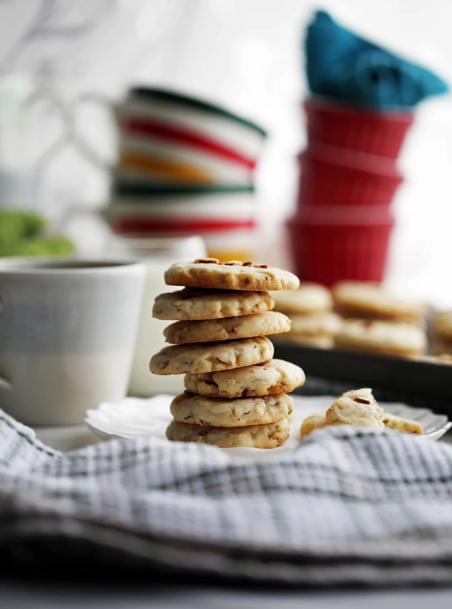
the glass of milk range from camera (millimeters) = 546
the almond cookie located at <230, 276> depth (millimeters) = 454
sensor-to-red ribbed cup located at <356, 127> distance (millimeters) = 850
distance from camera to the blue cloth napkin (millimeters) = 820
